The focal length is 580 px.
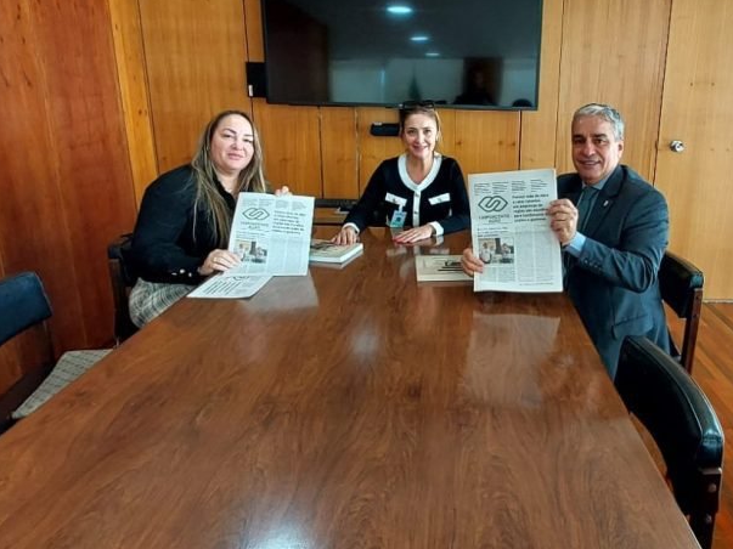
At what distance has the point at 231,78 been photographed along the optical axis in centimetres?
384

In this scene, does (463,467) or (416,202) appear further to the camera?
(416,202)

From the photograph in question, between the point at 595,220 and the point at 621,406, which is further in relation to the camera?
the point at 595,220

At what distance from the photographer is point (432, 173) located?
2555 millimetres

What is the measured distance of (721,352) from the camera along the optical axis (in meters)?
3.04

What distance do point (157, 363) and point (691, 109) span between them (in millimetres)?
3541

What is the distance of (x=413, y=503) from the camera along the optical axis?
0.89m

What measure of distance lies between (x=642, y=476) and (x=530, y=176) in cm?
94

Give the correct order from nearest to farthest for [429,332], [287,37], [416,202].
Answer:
[429,332] < [416,202] < [287,37]

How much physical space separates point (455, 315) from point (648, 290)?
0.76 m

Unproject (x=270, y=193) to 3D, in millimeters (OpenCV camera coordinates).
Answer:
(-322, -297, 2159)

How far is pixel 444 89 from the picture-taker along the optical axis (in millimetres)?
3553

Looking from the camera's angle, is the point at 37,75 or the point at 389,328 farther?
the point at 37,75

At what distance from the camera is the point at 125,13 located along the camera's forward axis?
3743 mm

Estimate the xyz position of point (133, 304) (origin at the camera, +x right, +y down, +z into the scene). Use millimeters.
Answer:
(-799, 95, 2274)

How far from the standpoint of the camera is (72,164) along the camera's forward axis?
10.9ft

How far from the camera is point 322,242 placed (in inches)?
90.0

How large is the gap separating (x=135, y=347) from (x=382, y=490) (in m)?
0.80

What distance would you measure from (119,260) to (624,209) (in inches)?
69.9

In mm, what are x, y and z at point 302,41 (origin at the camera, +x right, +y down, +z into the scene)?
(-368, -1443, 3598)

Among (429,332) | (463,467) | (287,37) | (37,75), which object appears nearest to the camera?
(463,467)

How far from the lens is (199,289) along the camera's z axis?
184 cm

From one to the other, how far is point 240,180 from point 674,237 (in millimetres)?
2951
